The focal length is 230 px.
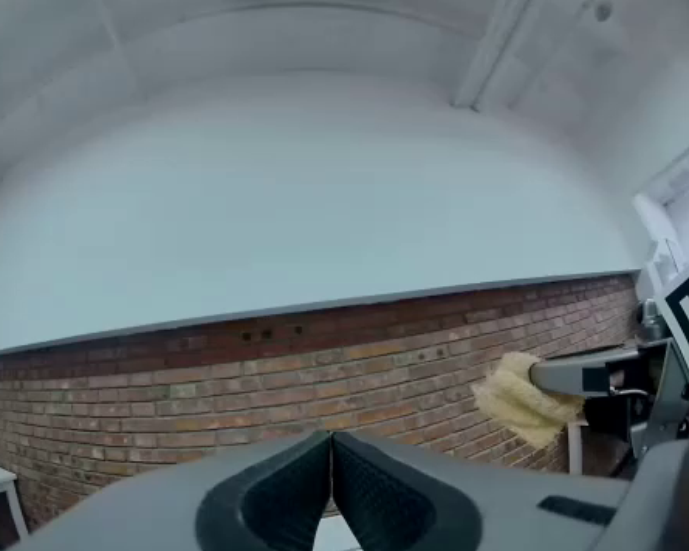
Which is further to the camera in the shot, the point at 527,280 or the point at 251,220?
the point at 527,280

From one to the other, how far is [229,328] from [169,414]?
388 mm

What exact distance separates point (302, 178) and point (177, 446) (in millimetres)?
1115

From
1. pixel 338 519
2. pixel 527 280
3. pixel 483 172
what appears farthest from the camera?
pixel 483 172

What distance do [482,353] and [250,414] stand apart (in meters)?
0.952

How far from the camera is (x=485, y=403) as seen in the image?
0.666 feet

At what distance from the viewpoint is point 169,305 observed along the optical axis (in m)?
0.634

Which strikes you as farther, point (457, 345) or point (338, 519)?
point (457, 345)

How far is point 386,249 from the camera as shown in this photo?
0.840 meters

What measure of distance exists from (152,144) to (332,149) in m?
0.910

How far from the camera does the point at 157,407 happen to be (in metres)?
0.597

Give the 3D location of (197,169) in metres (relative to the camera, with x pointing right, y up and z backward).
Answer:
(-0.614, 0.478, -0.879)

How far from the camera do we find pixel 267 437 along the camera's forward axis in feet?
2.067

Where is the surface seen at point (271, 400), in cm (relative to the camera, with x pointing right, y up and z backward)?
(-24.5, -41.7, -68.8)

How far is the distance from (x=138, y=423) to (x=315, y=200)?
3.524 ft

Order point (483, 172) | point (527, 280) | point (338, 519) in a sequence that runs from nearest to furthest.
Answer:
1. point (338, 519)
2. point (527, 280)
3. point (483, 172)

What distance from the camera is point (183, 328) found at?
0.738m

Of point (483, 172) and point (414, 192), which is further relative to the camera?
point (483, 172)

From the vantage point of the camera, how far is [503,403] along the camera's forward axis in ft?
0.622

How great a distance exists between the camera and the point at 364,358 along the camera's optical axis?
80.2 centimetres

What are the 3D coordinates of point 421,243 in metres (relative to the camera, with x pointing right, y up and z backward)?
(0.292, 0.124, -0.881)

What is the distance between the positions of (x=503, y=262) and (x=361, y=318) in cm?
67.2

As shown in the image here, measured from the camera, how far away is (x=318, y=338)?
80.8 centimetres
